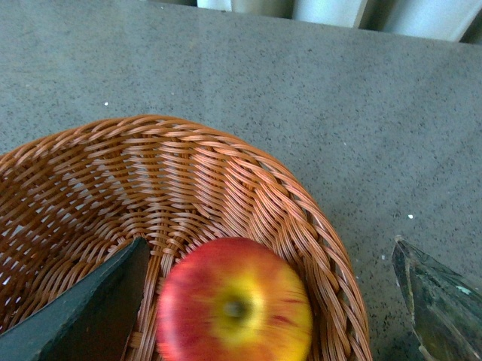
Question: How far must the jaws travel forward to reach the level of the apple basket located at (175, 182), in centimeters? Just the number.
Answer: 10.7

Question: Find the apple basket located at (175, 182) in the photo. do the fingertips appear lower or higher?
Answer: lower

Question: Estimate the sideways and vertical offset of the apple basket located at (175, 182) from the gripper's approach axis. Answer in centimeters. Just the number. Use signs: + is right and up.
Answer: (-5.5, -3.5)

